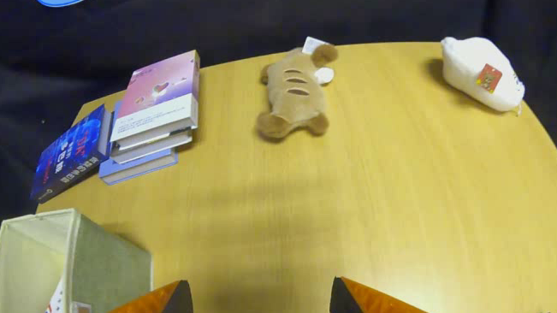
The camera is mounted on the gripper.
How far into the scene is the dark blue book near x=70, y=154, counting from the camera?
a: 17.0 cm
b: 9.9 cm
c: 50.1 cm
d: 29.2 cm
c: 50.1 cm

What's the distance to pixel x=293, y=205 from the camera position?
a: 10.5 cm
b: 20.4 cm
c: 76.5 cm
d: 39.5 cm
d: 39.5 cm

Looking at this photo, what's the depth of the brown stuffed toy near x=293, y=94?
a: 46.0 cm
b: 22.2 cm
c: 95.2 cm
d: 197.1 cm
a: 46.0 cm

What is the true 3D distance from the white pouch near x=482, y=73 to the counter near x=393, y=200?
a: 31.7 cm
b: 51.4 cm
a: 31.7 cm

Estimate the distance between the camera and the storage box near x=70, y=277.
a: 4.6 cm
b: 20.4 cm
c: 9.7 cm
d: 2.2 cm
b: 20.4 cm

